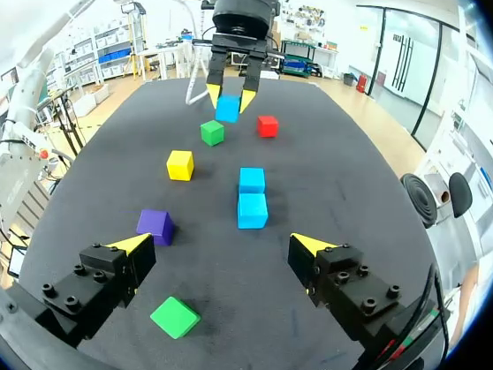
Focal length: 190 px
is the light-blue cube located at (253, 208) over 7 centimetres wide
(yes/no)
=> no
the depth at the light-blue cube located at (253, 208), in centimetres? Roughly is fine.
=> 20 centimetres
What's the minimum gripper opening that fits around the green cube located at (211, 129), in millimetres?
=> 38 millimetres
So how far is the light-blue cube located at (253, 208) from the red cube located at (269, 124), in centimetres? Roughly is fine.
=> 19 centimetres
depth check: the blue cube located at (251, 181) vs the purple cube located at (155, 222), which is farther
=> the blue cube
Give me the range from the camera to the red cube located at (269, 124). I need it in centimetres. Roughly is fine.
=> 33 centimetres
